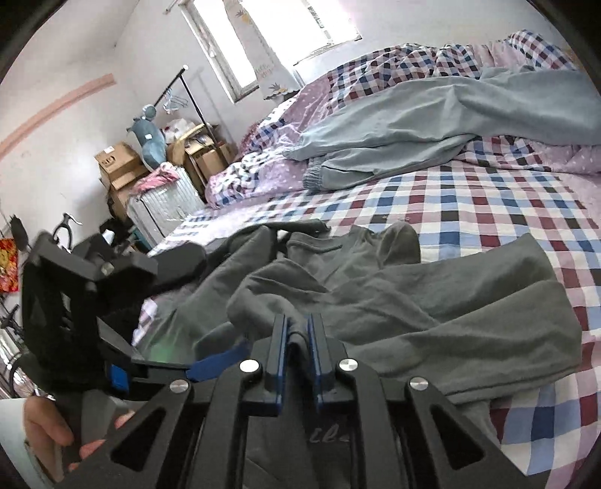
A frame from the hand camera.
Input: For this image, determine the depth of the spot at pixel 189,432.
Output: 5.2 centimetres
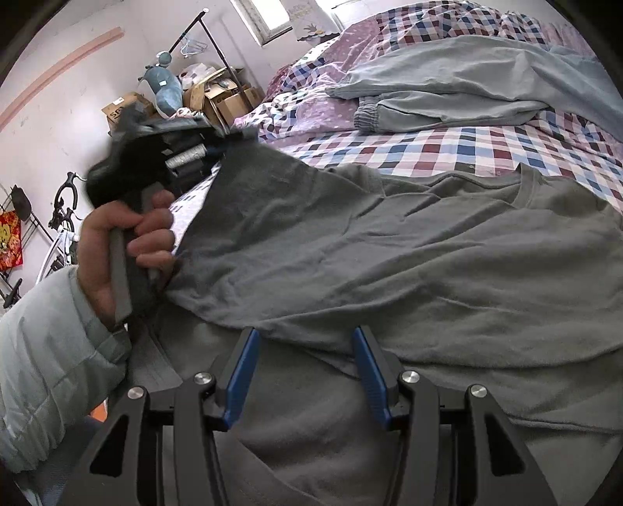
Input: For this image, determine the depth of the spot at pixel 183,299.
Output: 18.6 centimetres
